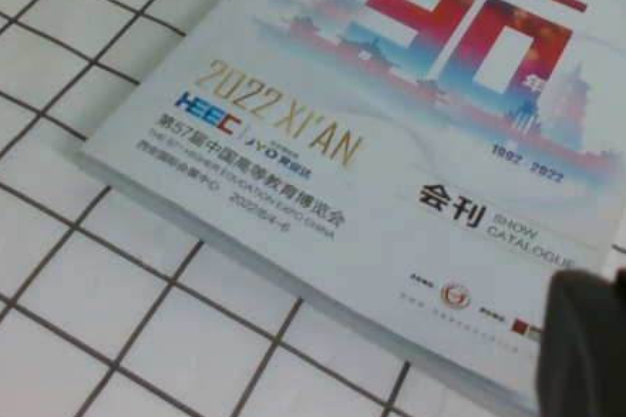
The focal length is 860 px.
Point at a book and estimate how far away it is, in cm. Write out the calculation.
Location: (410, 69)
Edges: (201, 22), (625, 206)
Size in the image = sqrt((625 - 201)^2 + (206 - 22)^2) = 462 px
True size ≈ 21.7 cm
Distance from the camera = focal length * true size / size in the image = 860 * 21.7 / 462 = 40.4 cm
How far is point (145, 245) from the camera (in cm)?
36.7
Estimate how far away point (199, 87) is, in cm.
40.8
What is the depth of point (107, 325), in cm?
34.4
